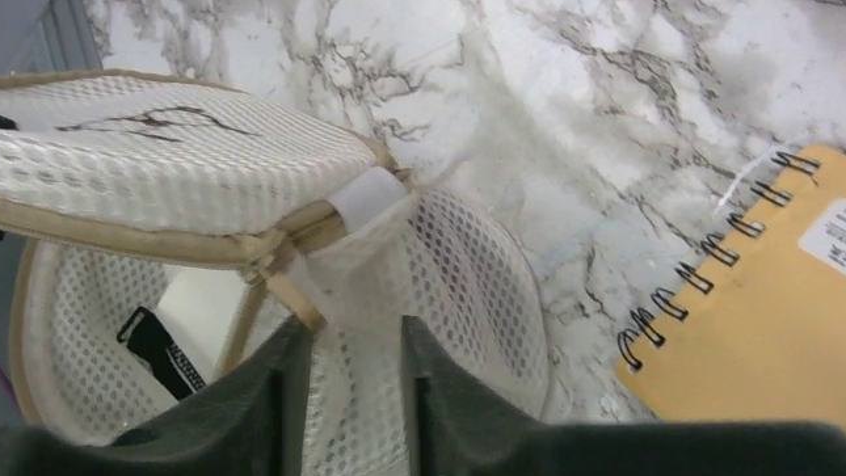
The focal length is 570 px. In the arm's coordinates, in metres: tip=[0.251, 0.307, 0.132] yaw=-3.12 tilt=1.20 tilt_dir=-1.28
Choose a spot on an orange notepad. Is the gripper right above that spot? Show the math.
Orange notepad: pixel (799, 342)
Spot straight below the gripper: (514, 347)
Error right in the image ≈ 0.099 m
Error up in the image ≈ -0.004 m
Image right, in the arm's axes = (cos(yaw), sin(yaw)) = (cos(-3.12), sin(-3.12)) = (-1.000, -0.022)
Image up, in the arm's axes = (-sin(yaw), cos(yaw)) = (0.022, -1.000)
Move = error right × image right + error up × image up = 0.099 × (-1.000, -0.022) + (-0.004) × (0.022, -1.000) = (-0.099, 0.002) m
Target = tip + move = (0.251, 0.307) + (-0.099, 0.002) = (0.152, 0.309) m
Distance to move = √((-0.099)² + 0.002²) = 0.099 m
Lined up (within 0.02 m)? 0.099 ≥ 0.02, so no
